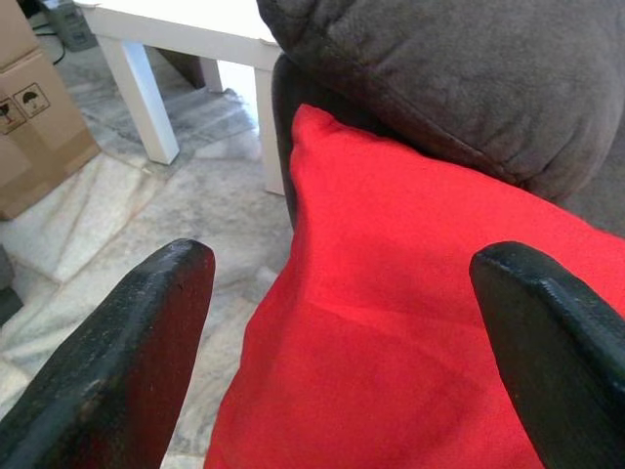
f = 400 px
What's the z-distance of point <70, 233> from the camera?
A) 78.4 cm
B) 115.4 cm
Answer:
A) 78.4 cm
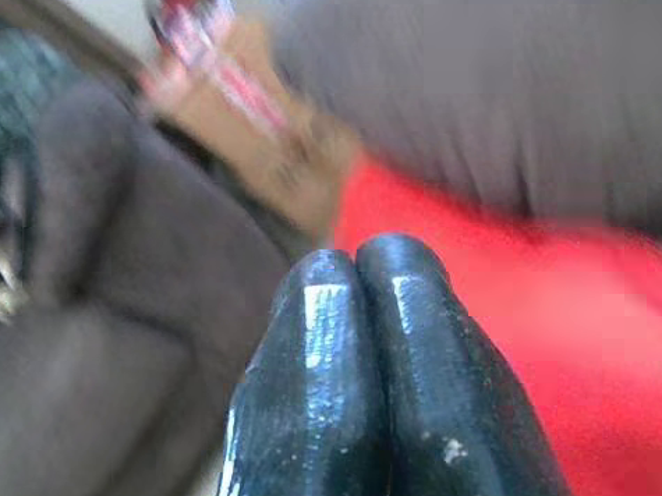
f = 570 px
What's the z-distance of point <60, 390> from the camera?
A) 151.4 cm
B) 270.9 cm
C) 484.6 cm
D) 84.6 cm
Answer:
D) 84.6 cm
